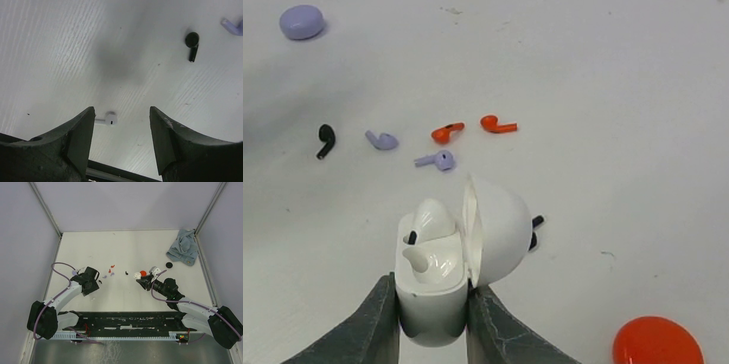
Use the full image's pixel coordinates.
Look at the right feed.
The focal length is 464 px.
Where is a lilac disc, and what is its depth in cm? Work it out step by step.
Pixel: (301, 21)
Opposite edges: (280, 22), (326, 22)
Apparent size = 326 - 280 = 46 px
Real size ~ 5.0 cm
Distance from the camera = focal length * real size / apparent size = 464 * 5.0 / 46 = 50.4 cm
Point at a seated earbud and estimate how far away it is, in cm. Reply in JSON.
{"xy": [434, 220], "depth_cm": 14.1}
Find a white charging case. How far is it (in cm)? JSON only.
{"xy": [439, 304], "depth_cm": 12.3}
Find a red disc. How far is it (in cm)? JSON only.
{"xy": [658, 341], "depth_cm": 26.6}
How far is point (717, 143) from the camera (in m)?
0.377
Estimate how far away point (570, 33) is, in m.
0.484
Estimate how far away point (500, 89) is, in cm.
43.8
